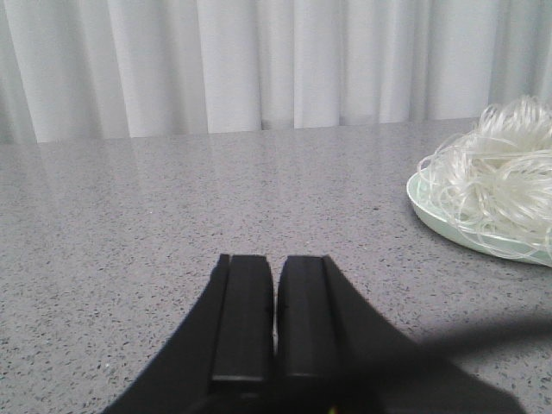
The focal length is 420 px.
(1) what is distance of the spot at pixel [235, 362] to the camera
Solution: About 7.3 cm.
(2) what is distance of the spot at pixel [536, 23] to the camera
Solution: About 67.7 cm.
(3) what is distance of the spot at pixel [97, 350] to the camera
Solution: About 23.5 cm.
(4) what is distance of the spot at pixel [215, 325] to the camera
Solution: About 8.1 cm.
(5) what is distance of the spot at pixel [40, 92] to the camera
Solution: About 68.2 cm.
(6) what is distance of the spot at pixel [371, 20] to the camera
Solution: About 66.8 cm.
